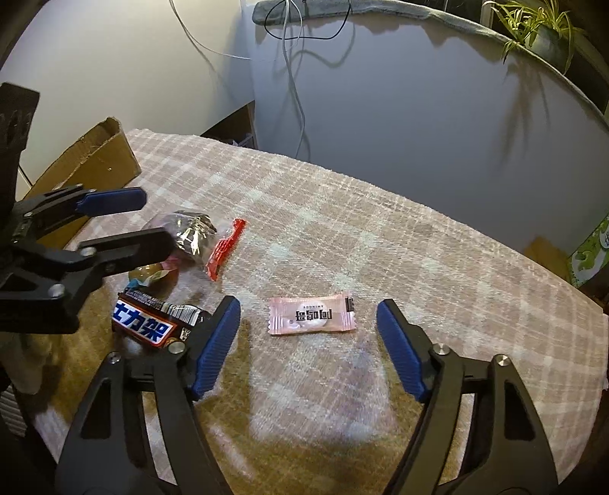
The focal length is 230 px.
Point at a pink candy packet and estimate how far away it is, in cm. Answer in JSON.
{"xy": [330, 313], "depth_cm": 12.7}
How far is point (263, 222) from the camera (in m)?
0.172
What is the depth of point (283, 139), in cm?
70.9
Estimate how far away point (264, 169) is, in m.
0.208
